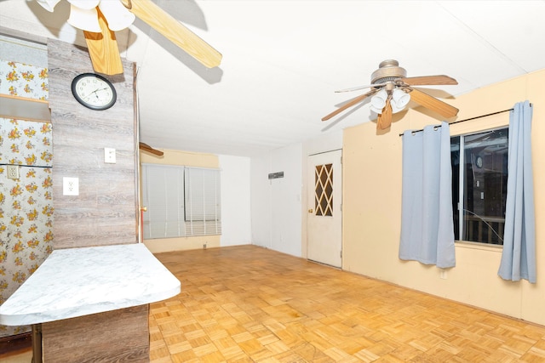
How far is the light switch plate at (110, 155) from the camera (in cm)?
191.0
